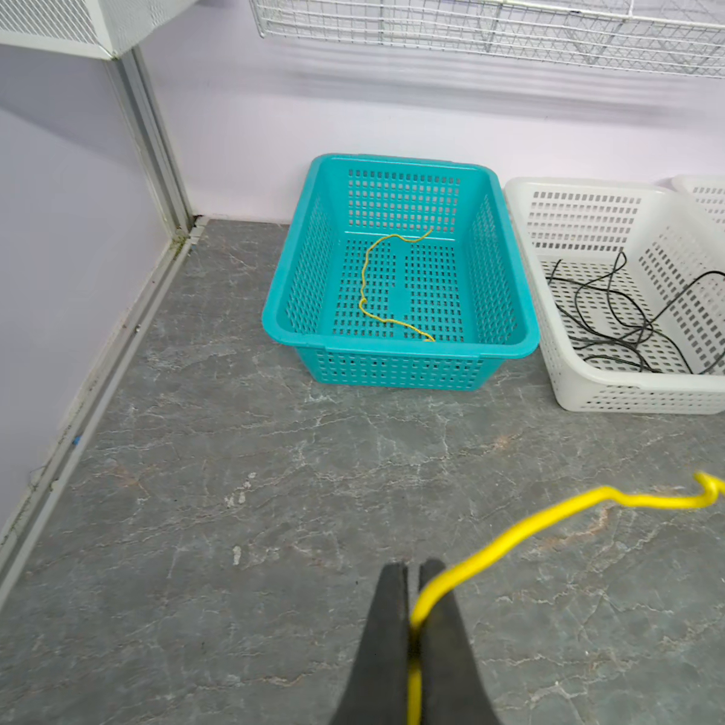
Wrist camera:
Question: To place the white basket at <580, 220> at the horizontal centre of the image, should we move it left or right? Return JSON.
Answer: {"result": "left"}

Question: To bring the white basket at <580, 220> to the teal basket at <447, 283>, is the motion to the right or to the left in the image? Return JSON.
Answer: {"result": "left"}

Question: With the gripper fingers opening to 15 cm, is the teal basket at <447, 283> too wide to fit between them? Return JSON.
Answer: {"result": true}

